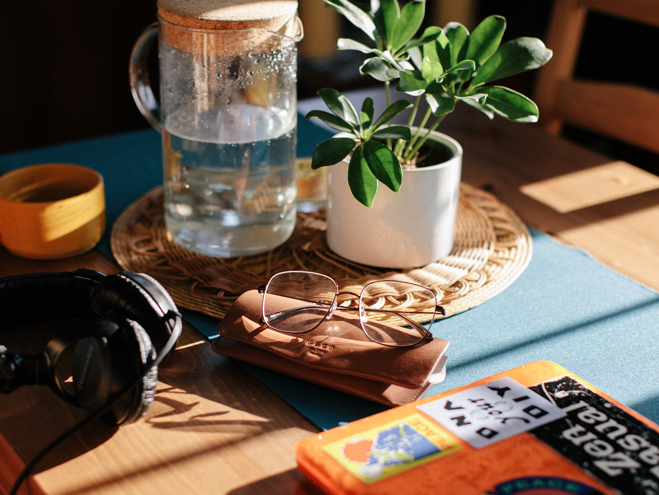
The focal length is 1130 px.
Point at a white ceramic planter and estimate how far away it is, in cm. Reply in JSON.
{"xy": [398, 215], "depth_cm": 95.3}
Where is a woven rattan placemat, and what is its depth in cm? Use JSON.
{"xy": [306, 249], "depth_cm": 100.5}
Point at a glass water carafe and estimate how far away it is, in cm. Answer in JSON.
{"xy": [223, 133], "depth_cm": 96.4}
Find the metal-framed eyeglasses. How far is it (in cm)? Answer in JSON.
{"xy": [372, 307], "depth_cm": 91.9}
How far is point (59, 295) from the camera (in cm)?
89.5
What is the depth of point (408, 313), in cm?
91.2
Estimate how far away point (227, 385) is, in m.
0.842
